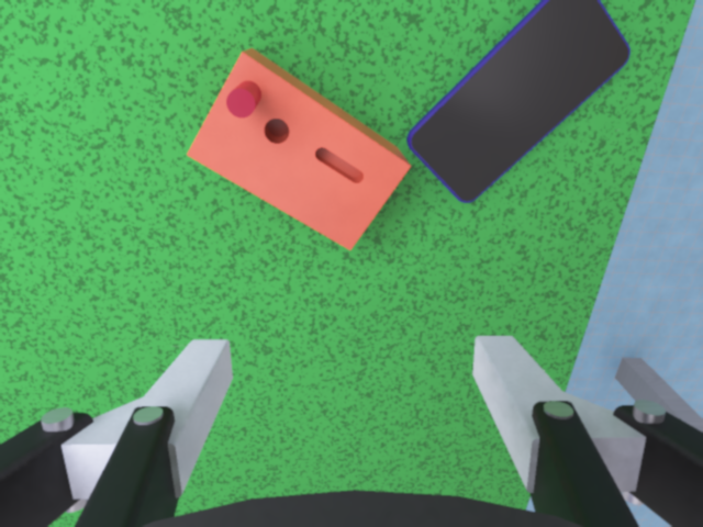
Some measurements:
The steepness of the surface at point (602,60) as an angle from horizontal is 0°.
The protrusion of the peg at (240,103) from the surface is 38mm.
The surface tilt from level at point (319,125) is 0°.
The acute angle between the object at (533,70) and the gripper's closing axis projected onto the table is 44°.
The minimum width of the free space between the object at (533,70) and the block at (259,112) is 7mm.
